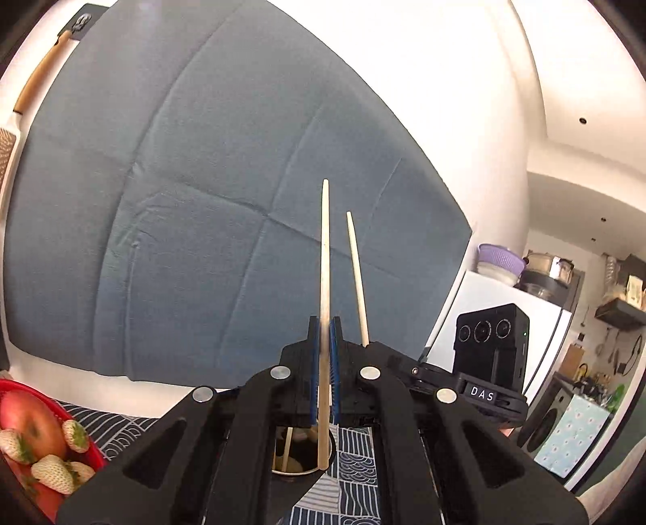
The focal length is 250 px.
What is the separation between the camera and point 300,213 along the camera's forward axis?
36.4cm

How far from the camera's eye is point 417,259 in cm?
61.6

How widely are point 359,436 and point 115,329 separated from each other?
18.30 inches

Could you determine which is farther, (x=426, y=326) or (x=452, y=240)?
(x=426, y=326)

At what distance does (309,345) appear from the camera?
0.344 feet

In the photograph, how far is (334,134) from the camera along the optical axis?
356 millimetres

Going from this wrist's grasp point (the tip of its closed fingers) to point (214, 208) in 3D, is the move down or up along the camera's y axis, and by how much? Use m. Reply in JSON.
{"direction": "up", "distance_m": 0.102}

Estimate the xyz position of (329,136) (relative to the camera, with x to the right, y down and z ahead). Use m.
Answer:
(0.012, -0.196, 0.352)

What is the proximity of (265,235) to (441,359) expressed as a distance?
0.891m

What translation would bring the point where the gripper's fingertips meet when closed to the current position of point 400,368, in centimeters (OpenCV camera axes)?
(5.7, 4.2, 3.1)

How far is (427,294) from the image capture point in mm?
723

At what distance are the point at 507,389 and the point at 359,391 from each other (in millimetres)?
159

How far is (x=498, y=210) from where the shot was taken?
103.1 centimetres

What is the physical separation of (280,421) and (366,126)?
1.445 feet

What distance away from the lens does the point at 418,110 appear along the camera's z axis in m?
0.455

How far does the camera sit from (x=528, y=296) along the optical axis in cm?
68.9

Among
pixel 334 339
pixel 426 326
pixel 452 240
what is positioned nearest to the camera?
pixel 334 339

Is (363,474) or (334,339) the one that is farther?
(363,474)

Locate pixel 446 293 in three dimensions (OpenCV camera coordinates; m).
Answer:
(0.461, 0.113, 0.836)

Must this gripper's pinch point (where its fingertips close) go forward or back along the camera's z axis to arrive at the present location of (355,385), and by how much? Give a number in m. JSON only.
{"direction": "back", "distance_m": 0.049}

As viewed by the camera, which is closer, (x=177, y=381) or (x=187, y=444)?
(x=187, y=444)

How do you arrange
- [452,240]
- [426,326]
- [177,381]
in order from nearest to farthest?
1. [177,381]
2. [452,240]
3. [426,326]

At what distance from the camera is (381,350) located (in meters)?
0.169

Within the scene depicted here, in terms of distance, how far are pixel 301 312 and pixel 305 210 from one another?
175 millimetres

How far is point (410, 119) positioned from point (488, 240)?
0.879 m

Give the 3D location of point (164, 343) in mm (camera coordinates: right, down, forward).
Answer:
(-226, 114, 291)

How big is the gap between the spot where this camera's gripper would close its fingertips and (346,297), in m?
0.358
